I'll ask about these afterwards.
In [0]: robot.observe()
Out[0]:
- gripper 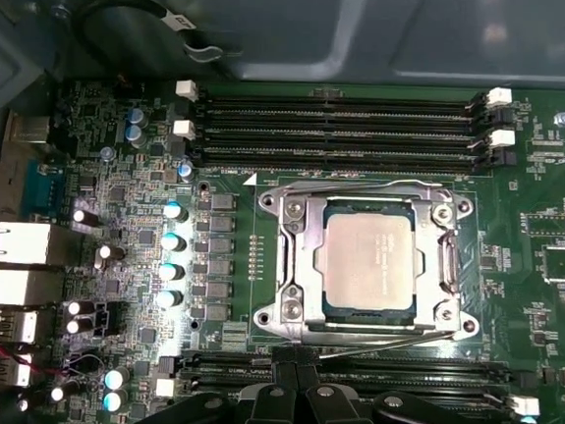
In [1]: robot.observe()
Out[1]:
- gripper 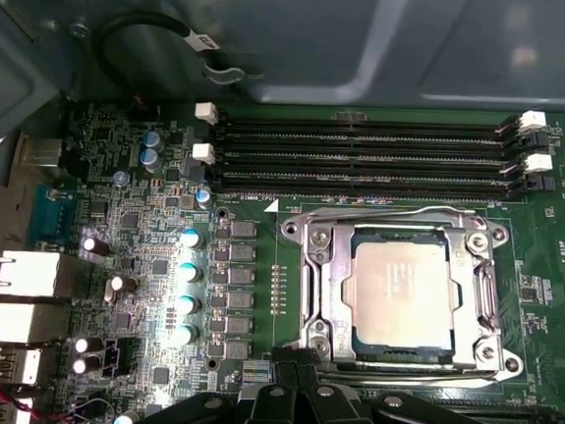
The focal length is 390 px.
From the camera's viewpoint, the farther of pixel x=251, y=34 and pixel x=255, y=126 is pixel x=255, y=126.
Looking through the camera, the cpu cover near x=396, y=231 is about 7 inches away.
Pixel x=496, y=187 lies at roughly 7 inches from the camera.
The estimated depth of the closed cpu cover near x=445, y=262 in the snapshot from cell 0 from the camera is 7 inches.
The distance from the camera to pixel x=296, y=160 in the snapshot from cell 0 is 8 inches.
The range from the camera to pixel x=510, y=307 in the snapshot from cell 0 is 7 inches.
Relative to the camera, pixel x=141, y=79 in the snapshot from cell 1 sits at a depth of 7 inches.
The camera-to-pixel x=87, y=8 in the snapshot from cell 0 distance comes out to 6 inches.
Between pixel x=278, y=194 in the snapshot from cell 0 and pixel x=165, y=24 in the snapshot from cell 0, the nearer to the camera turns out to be pixel x=165, y=24 in the snapshot from cell 0.
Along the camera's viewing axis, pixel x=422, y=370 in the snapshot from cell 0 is 7 inches out.
